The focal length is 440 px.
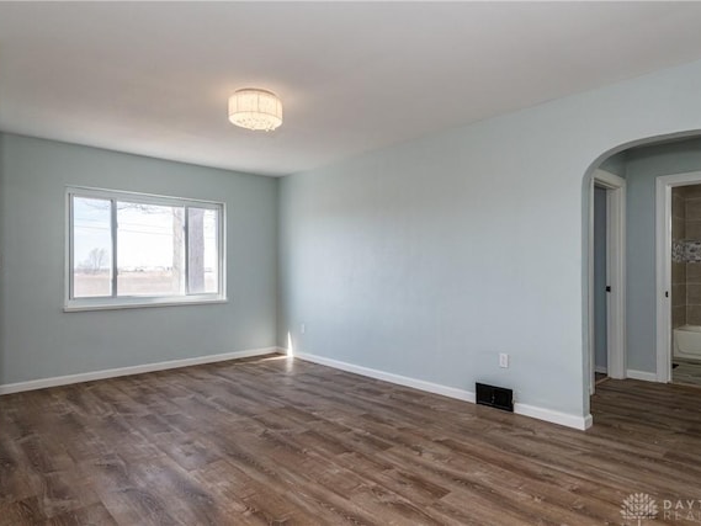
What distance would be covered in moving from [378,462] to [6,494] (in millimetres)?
2013

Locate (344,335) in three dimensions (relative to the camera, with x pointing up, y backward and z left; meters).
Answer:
(-0.87, -5.24, 0.07)

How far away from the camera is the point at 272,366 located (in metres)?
5.39

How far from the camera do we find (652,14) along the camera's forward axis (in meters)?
2.16

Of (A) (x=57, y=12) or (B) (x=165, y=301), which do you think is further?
(B) (x=165, y=301)

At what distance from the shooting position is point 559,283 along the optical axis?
3306 millimetres

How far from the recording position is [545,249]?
3.39 metres

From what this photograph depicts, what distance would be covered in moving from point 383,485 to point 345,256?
3119mm

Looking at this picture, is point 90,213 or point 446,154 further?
point 90,213

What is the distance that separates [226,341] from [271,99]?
3.69 m

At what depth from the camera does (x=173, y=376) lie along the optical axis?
16.2 ft

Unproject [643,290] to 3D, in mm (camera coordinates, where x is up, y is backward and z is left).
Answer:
(-282, -4464, -3052)

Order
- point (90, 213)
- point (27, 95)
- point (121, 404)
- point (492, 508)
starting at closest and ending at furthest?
point (492, 508) < point (27, 95) < point (121, 404) < point (90, 213)

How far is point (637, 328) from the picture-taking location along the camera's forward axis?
14.8ft

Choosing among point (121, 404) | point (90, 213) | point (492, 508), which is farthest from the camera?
point (90, 213)

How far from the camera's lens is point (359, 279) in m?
5.05

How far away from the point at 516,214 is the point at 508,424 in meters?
1.66

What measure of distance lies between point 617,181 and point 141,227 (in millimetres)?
5279

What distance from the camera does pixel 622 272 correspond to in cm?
455

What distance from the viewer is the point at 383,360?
4722 millimetres

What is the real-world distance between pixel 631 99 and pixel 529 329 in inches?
71.4

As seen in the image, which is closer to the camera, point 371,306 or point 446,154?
point 446,154

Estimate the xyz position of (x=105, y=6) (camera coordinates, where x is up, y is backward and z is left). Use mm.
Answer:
(1244, -2162, 1188)
